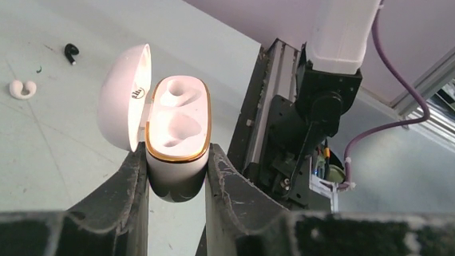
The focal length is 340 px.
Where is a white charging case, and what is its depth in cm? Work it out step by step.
Pixel: (176, 132)
Edges: (112, 64), (204, 165)
Size in the image = sqrt((204 - 112)^2 + (165 - 64)^2) = 137 px
Physical size: about 4.7 cm
Depth = focal length * physical size / size in the image = 340 * 4.7 / 137 = 11.7 cm
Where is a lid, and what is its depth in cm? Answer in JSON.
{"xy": [124, 88], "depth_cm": 11.4}
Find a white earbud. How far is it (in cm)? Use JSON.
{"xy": [17, 90], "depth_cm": 36.6}
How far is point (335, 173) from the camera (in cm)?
49.0
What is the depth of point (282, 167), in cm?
44.0
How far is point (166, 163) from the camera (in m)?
0.110
